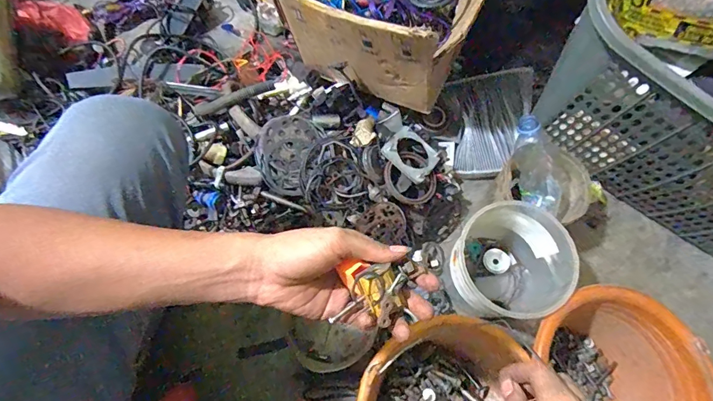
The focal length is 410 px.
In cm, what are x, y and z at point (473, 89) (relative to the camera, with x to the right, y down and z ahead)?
(23.6, -22.4, 82.5)

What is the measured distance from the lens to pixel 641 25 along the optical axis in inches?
23.53

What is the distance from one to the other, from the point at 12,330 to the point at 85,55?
602mm

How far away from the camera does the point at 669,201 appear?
68.4 centimetres

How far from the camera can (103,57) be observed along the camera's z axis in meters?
0.795

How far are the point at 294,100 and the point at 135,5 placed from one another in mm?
409

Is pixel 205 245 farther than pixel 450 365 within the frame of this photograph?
No

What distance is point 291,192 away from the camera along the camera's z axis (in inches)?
26.54

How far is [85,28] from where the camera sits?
0.835 m

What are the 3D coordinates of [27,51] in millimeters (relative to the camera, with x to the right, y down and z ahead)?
(-556, -252, 693)

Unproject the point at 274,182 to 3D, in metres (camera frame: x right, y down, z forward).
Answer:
(-0.136, -0.030, 0.675)

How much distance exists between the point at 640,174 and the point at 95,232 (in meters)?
0.766

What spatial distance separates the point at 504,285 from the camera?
0.722m

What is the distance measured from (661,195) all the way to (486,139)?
11.97 inches

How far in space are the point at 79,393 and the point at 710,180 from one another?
0.842 m

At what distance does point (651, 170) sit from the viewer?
2.123ft

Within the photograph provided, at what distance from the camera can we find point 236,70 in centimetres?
79.6

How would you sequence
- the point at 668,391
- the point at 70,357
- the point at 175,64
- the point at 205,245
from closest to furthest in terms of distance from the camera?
the point at 205,245 → the point at 70,357 → the point at 668,391 → the point at 175,64

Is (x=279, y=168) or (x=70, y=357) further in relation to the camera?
(x=279, y=168)

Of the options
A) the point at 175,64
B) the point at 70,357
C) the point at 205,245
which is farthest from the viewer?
the point at 175,64

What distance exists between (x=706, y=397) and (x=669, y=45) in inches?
19.27

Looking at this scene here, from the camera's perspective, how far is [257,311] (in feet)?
2.272

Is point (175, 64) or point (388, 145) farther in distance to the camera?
point (175, 64)
